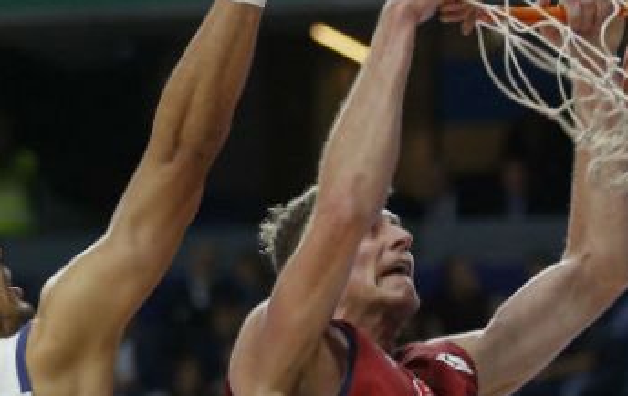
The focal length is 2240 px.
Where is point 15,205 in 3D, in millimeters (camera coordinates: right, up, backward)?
(-2219, -54, -16663)

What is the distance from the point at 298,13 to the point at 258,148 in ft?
10.8

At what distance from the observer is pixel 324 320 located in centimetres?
408

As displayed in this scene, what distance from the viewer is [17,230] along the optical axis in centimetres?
1671

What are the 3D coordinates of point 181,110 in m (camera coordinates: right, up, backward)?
(-0.24, 0.16, -4.05)

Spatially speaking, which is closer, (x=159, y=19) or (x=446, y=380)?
(x=446, y=380)

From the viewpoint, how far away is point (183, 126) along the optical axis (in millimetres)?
4042

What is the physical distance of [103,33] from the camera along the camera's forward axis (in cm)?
1645

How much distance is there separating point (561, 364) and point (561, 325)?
27.3 ft

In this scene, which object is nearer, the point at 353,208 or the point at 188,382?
the point at 353,208

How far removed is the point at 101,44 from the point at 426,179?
274 cm

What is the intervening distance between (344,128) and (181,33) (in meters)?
12.4

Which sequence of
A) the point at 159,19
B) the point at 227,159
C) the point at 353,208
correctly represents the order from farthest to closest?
the point at 227,159 > the point at 159,19 > the point at 353,208

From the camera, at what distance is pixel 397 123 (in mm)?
4209

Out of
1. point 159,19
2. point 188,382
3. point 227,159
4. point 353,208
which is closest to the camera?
point 353,208

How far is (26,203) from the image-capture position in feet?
55.0

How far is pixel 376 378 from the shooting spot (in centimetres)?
425

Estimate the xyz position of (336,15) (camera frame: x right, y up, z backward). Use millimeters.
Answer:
(160, 1281, -15747)

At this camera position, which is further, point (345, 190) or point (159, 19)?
point (159, 19)

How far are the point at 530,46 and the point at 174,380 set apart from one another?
358 inches

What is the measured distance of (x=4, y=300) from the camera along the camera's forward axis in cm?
440

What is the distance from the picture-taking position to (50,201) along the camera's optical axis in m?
18.1

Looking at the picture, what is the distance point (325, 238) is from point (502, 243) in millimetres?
11483
